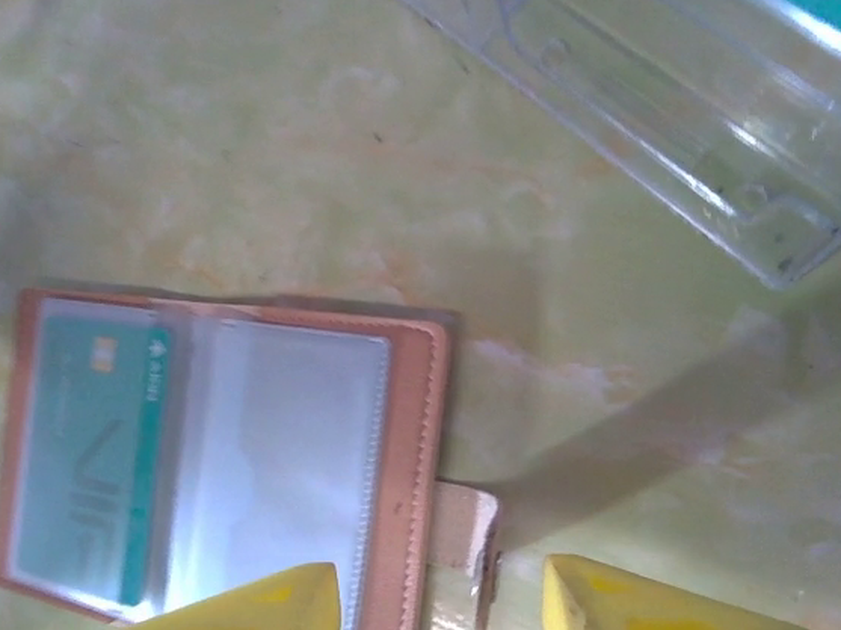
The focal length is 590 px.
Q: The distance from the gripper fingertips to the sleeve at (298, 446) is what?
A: Something like 83 mm.
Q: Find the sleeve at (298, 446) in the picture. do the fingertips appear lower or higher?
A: The fingertips are lower in the picture.
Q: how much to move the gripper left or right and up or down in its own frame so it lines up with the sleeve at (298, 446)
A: It's 39 mm left and 21 mm down.
